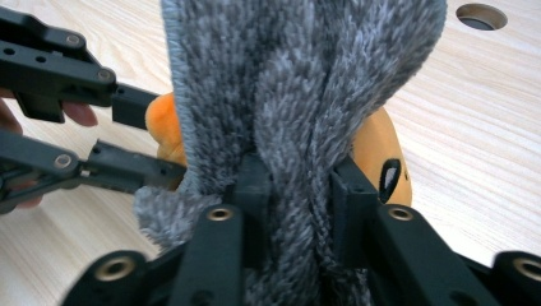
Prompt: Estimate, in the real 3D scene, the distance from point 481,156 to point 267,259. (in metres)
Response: 0.215 m

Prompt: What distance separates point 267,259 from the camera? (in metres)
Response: 0.078 m

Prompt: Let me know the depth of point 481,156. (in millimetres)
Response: 214 mm

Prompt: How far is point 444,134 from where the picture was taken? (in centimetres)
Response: 22.5 cm

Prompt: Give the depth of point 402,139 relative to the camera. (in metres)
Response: 0.225 m

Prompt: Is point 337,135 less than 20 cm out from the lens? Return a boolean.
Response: True

